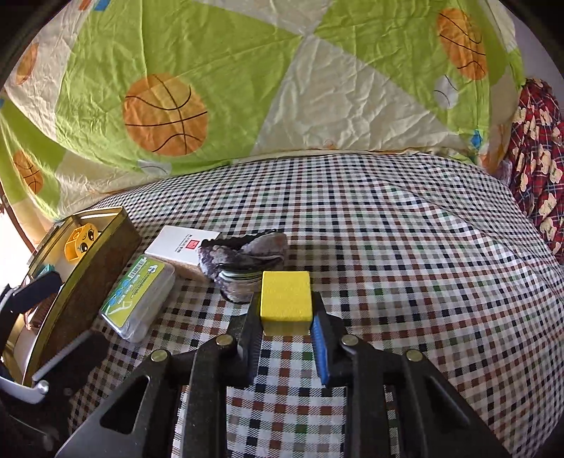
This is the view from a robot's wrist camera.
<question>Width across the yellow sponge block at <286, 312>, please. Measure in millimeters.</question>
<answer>24</answer>
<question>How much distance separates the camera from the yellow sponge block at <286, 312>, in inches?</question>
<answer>3.8</answer>
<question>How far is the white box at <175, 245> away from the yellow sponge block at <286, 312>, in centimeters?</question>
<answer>13.7</answer>
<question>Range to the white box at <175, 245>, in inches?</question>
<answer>7.2</answer>
